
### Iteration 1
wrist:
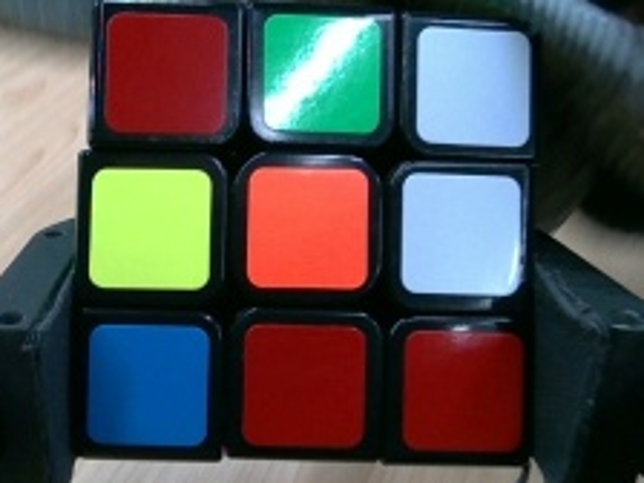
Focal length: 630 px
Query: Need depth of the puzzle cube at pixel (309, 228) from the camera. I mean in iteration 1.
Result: about 8.5 cm

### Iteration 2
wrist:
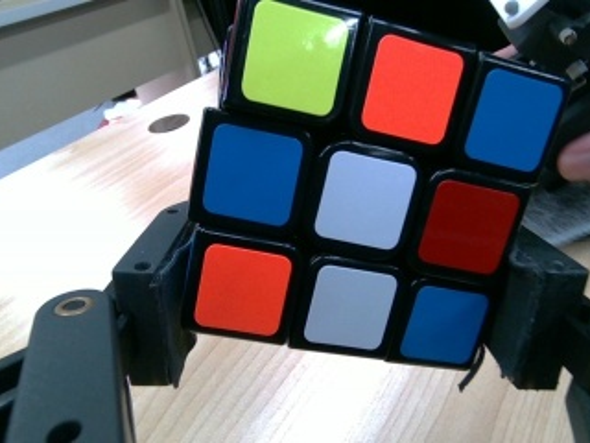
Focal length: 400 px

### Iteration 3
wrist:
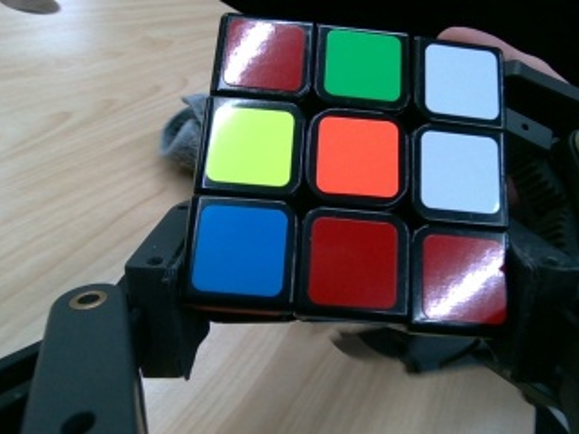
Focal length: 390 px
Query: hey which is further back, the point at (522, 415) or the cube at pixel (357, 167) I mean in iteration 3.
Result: the point at (522, 415)
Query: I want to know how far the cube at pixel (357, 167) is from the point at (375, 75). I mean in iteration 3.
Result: about 2.1 cm

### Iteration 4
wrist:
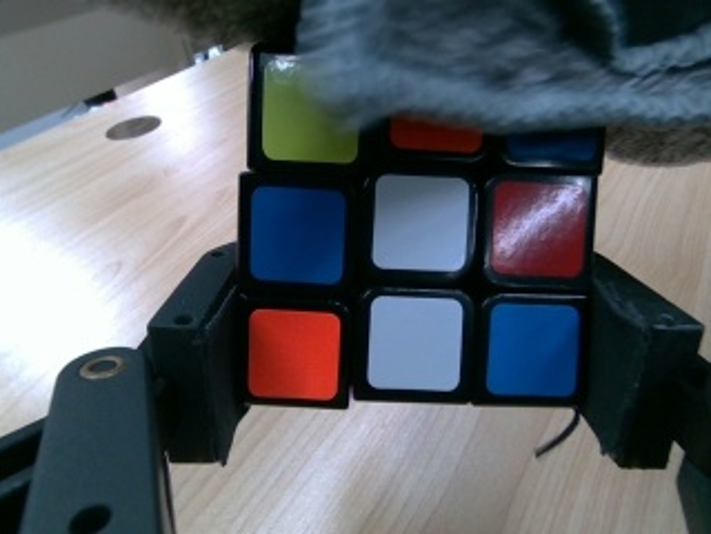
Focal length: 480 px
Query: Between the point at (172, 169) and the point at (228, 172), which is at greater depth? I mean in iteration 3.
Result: the point at (172, 169)
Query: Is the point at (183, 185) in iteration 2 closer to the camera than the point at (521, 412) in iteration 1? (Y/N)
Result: N
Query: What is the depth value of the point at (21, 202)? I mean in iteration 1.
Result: about 30.6 cm
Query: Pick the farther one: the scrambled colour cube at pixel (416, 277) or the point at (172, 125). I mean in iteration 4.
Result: the point at (172, 125)
